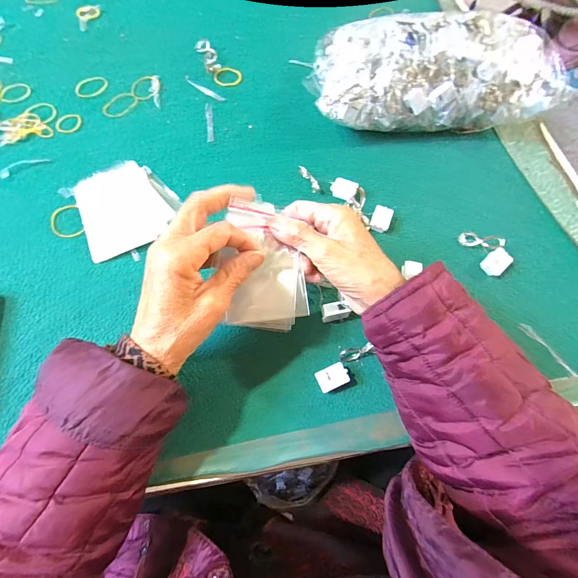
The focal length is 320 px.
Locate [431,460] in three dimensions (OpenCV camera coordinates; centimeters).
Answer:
(11.4, 13.8, 25.4)

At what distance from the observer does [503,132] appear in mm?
437

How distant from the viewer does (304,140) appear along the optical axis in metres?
0.42

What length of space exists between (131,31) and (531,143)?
599 millimetres

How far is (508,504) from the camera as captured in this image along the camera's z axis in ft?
0.73

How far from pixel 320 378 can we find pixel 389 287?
110 millimetres

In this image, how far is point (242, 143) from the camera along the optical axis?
1.353ft

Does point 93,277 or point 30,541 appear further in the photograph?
point 93,277

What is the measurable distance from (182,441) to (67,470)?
0.09 m

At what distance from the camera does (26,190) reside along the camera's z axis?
0.37 m

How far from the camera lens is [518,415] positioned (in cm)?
22.1

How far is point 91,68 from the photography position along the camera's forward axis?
0.46 meters

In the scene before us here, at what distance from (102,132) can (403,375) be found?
457 mm

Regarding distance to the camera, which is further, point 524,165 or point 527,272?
point 524,165

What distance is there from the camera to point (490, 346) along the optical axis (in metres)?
0.23

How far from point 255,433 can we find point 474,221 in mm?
337

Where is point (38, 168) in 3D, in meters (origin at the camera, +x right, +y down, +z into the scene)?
(-0.305, -0.146, 0.384)

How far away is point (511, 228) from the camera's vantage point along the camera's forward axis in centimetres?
37.1

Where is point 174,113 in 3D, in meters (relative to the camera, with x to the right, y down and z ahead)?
(-0.155, -0.235, 0.430)

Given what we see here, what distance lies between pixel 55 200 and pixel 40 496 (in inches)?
12.36

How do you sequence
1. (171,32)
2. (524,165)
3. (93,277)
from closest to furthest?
1. (93,277)
2. (524,165)
3. (171,32)

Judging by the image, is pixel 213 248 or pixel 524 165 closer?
pixel 213 248

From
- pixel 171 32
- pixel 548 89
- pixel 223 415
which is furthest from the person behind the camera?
pixel 171 32
